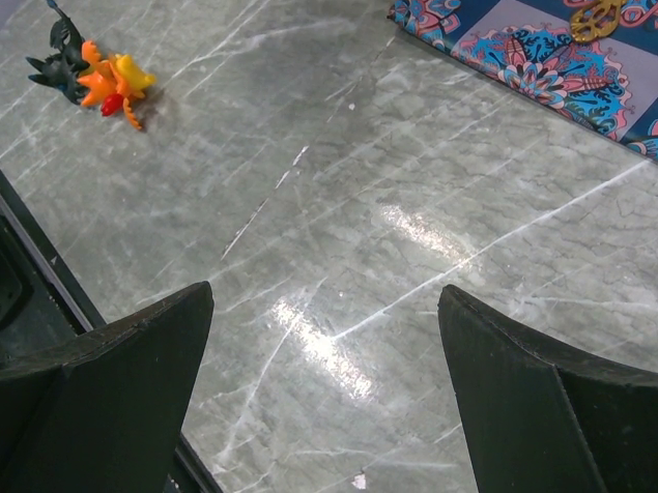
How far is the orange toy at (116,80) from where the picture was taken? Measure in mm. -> 354mm
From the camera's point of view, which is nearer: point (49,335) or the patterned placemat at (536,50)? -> the patterned placemat at (536,50)
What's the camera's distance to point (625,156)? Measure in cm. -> 21.8cm
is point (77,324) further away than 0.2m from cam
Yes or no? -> yes
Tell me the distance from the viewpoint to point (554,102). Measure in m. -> 0.231m
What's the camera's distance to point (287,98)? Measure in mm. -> 318mm
